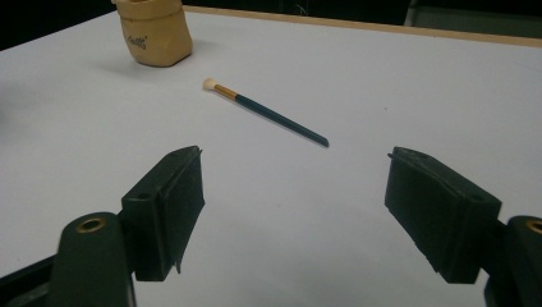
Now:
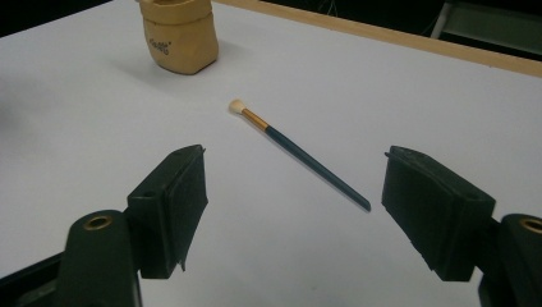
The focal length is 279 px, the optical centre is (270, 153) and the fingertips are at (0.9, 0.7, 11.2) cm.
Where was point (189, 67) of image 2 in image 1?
[166, 59]
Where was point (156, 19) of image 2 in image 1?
[132, 16]
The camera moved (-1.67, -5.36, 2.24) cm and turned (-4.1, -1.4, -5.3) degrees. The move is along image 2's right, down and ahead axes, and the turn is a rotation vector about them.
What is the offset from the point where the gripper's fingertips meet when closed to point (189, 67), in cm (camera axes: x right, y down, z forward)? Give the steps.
Same point in image 1: (166, 59)
Lens distortion: small
Corrected for the turn = (166, 59) rotated by (4.1, 1.4, 5.3) degrees = (181, 28)
Parallax in y = 28 - 67 = -39 px
Pixels from centre = 28 - 153 = -125 px
Depth = (focal length * move down - pixels from centre * move ahead) / parallax = (279 * (-5.36) - (-125) * 2.24) / (-39) = (-1495.44 - (-280)) / (-39) = -1215.44 / (-39) = 31.2 cm
Right of the camera = (x - centre x) * depth / focal length = (189 - 270) * 31.2 / 279 = -9.1 cm
Down from the camera = (y - centre y) * depth / focal length = (67 - 153) * 31.2 / 279 = -9.6 cm
From the fingertips = (right, down, depth) - fingertips = (-9.1, -9.6, 31.2) - (0.9, 0.7, 11.2) = (-10.0, -10.3, 20.0) cm
Would closing now pinch that exact spot? no
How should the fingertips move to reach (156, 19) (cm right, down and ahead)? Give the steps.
Same point in image 1: (132, 16)
Lens distortion: small
Corrected for the turn = (132, 16) rotated by (4.1, 1.4, 5.3) degrees = (149, -20)
Parallax in y = -20 - 19 = -39 px
Pixels from centre = -20 - 153 = -173 px
Depth = (focal length * move down - pixels from centre * move ahead) / parallax = (279 * (-5.36) - (-173) * 2.24) / (-39) = (-1495.44 - (-387.52)) / (-39) = -1107.92 / (-39) = 28.4 cm
Right of the camera ≈ -11.8 cm
Down from the camera ≈ -13.8 cm
From the fingertips = (right, down, depth) - fingertips = (-11.8, -13.8, 28.4) - (0.9, 0.7, 11.2) = (-12.7, -14.5, 17.2) cm
Would closing now pinch that exact spot? no
